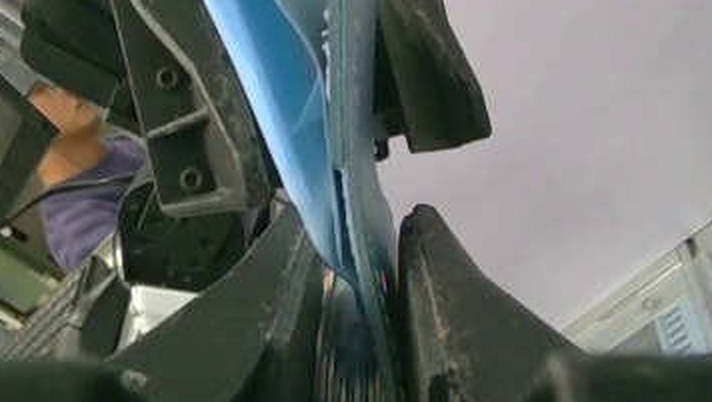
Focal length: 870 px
Input: What's the depth of the point at (x=133, y=71) in this frame, in cm? Just the number.
Output: 23.5
Input: Give the depth of the point at (x=691, y=143) relative to the camera. Use cm. Just the number.
Output: 71.2
Input: Need to know the nearer one: the point at (x=513, y=129) or the point at (x=191, y=185).
Output: point at (x=191, y=185)
Input: What is the distance between the camera and the point at (x=43, y=353), in cm? Just the number.
Output: 74.2
Input: Tell me how far it is between the point at (x=133, y=71) and the point at (x=685, y=91). Use cm. Just the number.
Output: 55.6
Input: Tell me the distance between the camera and the point at (x=551, y=161). Use cm. Just the number.
Output: 73.7
